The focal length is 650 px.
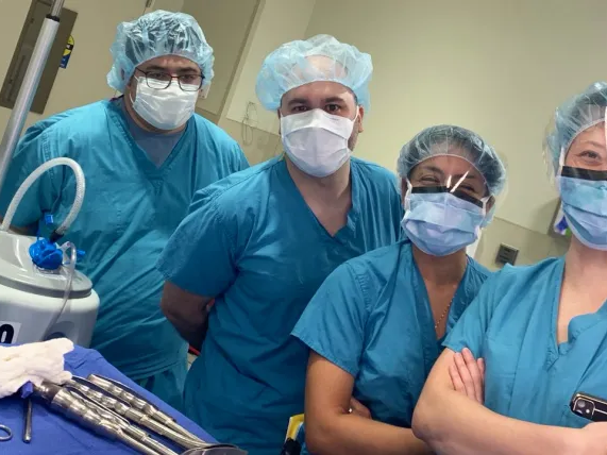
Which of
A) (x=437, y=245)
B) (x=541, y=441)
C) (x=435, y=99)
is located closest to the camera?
(x=541, y=441)

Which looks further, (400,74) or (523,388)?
(400,74)

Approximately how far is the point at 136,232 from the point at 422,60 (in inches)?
82.0

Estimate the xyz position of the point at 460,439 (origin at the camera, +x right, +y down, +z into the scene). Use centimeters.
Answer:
(24, 32, 96)

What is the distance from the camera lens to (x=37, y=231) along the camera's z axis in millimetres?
1733

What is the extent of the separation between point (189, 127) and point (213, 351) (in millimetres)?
692

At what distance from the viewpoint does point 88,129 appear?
172 centimetres

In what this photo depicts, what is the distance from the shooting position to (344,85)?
1475 millimetres

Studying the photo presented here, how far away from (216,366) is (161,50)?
34.1 inches

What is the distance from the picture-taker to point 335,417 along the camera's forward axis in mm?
1174

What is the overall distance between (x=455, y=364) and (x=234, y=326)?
546 millimetres

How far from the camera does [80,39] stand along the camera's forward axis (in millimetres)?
3572

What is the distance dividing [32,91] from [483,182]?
3.20ft

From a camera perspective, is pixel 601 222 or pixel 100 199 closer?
pixel 601 222

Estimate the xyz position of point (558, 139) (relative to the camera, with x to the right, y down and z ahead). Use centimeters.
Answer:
(45, -15, 112)

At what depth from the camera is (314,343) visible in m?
1.23

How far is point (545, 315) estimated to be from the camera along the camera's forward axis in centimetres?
106

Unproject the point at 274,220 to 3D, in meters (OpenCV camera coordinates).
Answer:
(-0.06, -0.02, 1.43)

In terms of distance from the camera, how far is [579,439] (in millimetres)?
872

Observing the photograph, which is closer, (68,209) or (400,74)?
(68,209)

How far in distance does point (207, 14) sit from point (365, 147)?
127cm

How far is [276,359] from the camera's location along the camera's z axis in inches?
54.8

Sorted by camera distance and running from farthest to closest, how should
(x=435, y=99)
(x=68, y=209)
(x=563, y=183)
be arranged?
(x=435, y=99) → (x=68, y=209) → (x=563, y=183)
